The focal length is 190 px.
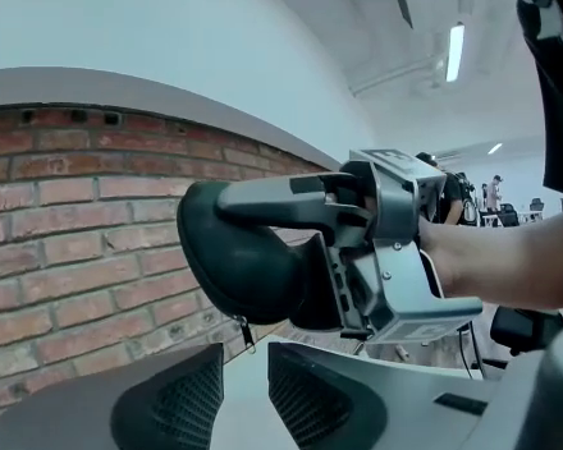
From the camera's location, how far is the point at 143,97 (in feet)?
1.026

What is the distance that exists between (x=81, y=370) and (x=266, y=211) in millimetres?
450

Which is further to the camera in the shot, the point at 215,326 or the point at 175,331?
the point at 215,326

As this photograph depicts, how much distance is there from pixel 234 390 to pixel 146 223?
0.444 metres

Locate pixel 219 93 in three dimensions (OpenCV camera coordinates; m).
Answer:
(-0.138, -0.325, 0.417)

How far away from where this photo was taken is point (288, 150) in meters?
0.823

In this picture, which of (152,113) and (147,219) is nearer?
(147,219)

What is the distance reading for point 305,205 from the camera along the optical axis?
126 millimetres

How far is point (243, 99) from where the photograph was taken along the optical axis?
0.489 m

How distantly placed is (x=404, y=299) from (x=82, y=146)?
0.544m

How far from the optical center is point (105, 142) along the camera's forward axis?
30.9cm

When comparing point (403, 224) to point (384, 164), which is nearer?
point (403, 224)

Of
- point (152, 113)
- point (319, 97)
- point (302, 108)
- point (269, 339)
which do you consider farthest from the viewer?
point (319, 97)

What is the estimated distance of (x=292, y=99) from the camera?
751 mm

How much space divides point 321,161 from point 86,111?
1.012 metres

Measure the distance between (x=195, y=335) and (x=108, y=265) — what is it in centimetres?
26.7

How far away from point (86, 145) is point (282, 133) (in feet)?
1.874

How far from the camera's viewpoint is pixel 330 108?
123.9 cm

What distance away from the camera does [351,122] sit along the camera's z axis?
5.732 ft

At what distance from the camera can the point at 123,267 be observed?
11.97 inches

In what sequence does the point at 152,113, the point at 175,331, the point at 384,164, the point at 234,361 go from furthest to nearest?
1. the point at 234,361
2. the point at 152,113
3. the point at 175,331
4. the point at 384,164

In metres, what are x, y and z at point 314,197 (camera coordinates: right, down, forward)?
(0.021, -0.018, 0.126)

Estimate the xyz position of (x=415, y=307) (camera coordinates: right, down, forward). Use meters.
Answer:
(0.072, 0.041, 0.089)
